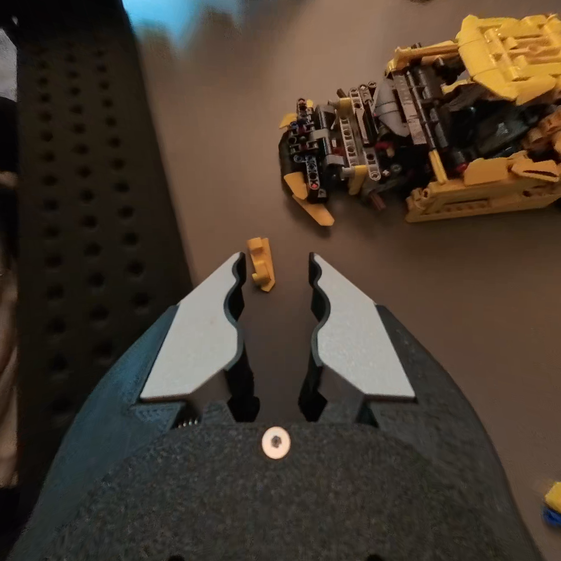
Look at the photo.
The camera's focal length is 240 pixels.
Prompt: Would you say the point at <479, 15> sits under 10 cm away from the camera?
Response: no

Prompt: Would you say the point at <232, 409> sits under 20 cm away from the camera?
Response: yes

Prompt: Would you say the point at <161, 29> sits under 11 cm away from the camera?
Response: no

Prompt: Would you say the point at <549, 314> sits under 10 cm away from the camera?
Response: no

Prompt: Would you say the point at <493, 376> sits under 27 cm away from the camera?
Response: yes

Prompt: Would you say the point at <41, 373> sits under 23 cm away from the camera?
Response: yes

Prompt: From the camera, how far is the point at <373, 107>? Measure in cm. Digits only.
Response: 17.0

